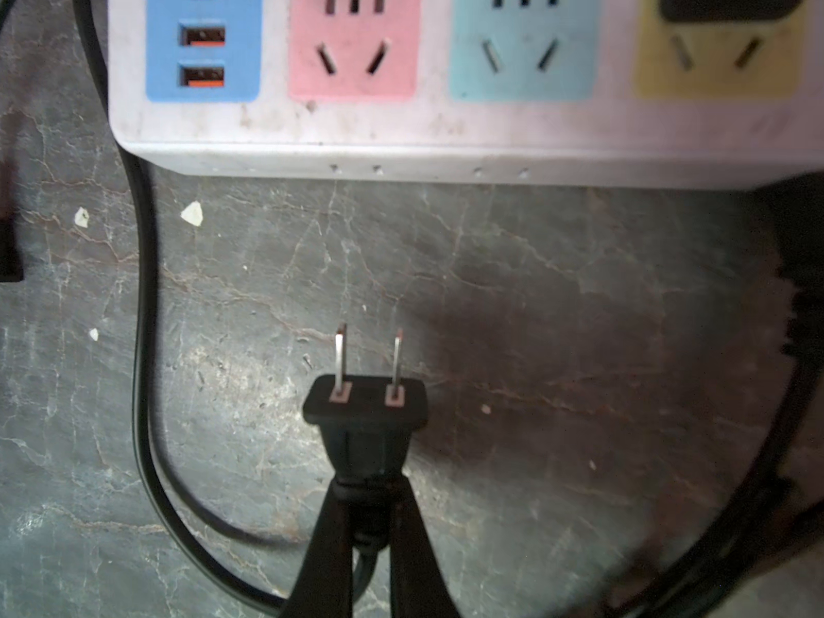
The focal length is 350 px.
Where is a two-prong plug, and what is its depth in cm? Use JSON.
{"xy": [366, 413], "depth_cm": 7.5}
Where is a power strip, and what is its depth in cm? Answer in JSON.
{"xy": [442, 91], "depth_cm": 8.7}
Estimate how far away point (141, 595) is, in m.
0.146
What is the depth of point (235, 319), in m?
0.131
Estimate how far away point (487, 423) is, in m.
0.121
